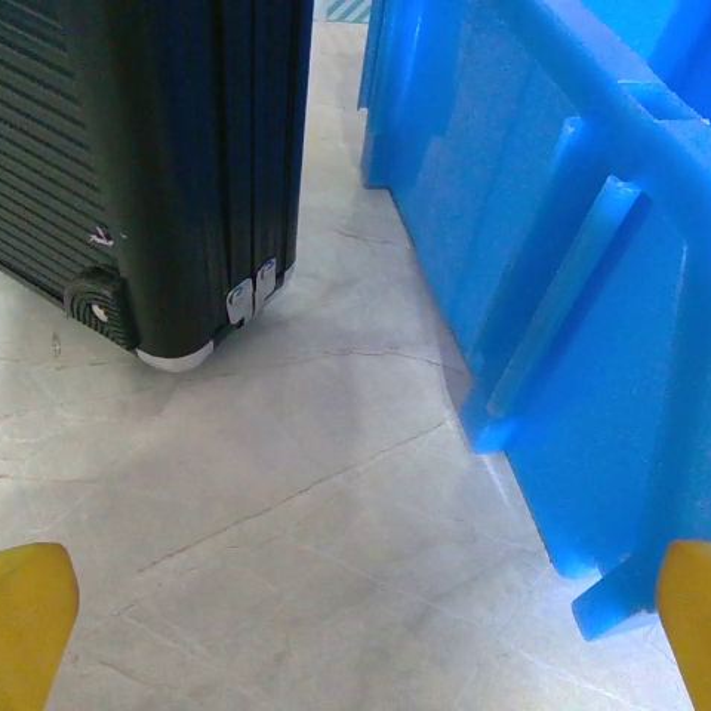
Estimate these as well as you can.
Determine the left-right offset of the black case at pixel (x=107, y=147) from the fingertips. Answer in a sentence.
With respect to the gripper tips, the lateral displacement of the black case is 50 millimeters to the left.

how far forward along the gripper's axis is the black case relative to the finger tips
Answer in a sentence.
The fingertips would come level with the black case after a forward move of 52 millimeters.

